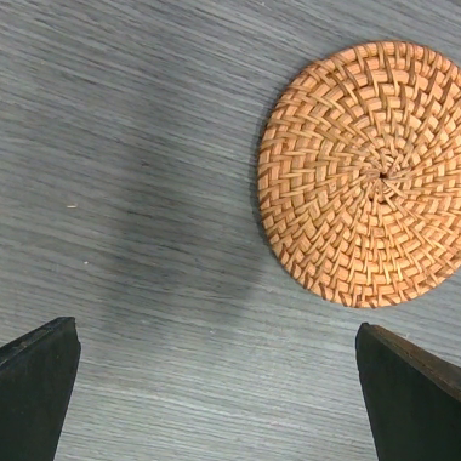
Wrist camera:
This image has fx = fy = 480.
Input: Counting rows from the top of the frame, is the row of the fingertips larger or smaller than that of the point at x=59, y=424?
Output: The row number is smaller for the fingertips.
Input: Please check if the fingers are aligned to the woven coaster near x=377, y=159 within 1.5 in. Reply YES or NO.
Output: NO
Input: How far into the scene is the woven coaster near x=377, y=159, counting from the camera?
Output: It's roughly 7.5 in from the lens.
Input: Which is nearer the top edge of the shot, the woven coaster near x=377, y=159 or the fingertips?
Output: The woven coaster near x=377, y=159 is nearer the top of the shot than the fingertips.
